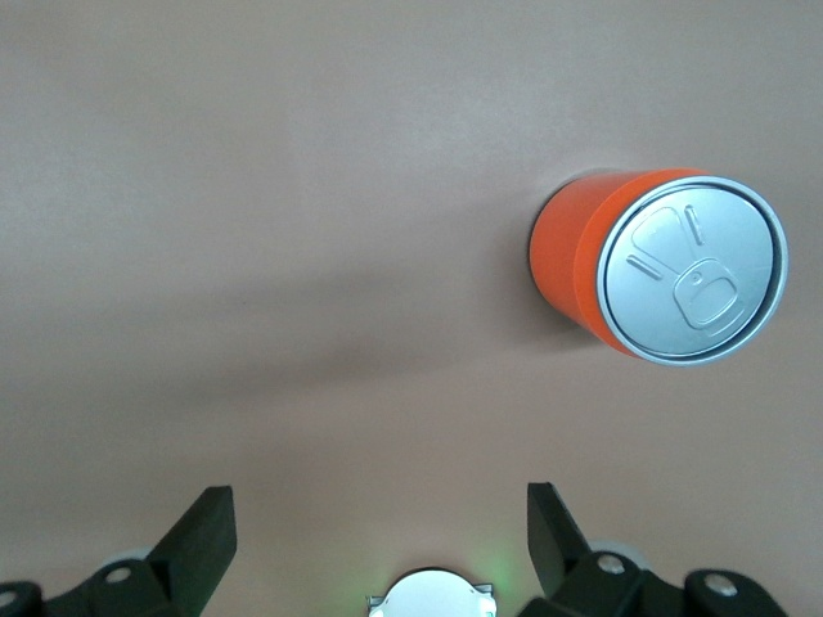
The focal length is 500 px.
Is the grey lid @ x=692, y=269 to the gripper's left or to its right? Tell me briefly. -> Horizontally, the grey lid @ x=692, y=269 is offset from the gripper to the right.
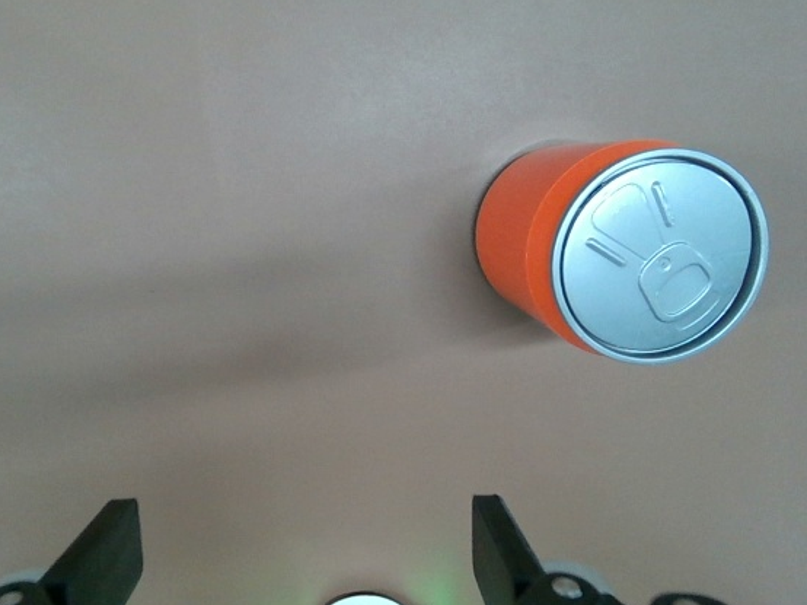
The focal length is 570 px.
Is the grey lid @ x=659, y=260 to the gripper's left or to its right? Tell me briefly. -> Horizontally, the grey lid @ x=659, y=260 is offset from the gripper to the right.
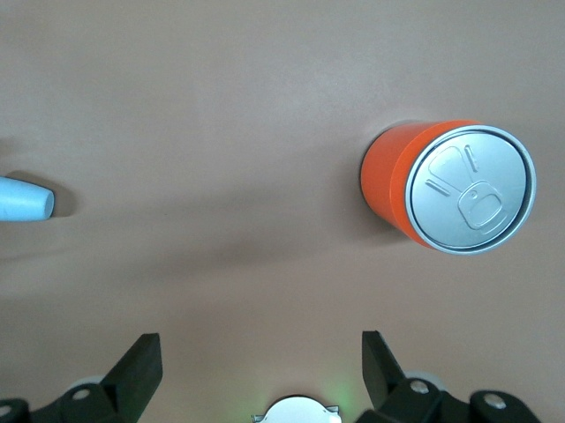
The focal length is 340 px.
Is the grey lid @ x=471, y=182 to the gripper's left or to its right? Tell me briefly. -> Horizontally, the grey lid @ x=471, y=182 is offset from the gripper to the right.
